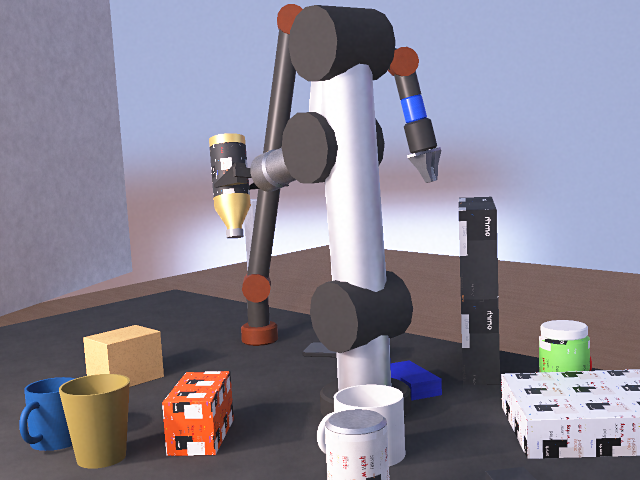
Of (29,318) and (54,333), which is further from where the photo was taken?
(29,318)

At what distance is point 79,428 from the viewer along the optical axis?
41.79 inches

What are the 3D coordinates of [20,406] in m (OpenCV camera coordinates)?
(-0.489, 0.272, 1.337)

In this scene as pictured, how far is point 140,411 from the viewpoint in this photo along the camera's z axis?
128.4 centimetres

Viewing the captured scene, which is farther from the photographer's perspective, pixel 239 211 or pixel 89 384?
pixel 239 211

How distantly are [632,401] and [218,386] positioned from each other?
0.556m

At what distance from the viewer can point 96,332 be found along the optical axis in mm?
1805

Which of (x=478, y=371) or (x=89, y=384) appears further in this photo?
(x=478, y=371)

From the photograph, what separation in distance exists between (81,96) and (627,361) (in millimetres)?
4286

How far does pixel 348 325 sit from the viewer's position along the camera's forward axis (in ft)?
3.784

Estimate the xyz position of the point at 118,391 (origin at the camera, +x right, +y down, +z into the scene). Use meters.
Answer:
(-0.263, 0.197, 1.067)

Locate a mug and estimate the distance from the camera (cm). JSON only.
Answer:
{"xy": [45, 416], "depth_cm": 113.6}

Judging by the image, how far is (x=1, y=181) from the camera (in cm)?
531.1

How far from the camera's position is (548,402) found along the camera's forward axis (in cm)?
108.5

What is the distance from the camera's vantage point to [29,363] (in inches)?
62.46

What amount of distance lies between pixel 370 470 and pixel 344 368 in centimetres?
35.9

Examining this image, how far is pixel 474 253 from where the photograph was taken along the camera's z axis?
129.7cm

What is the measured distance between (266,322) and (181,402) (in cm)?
56.0
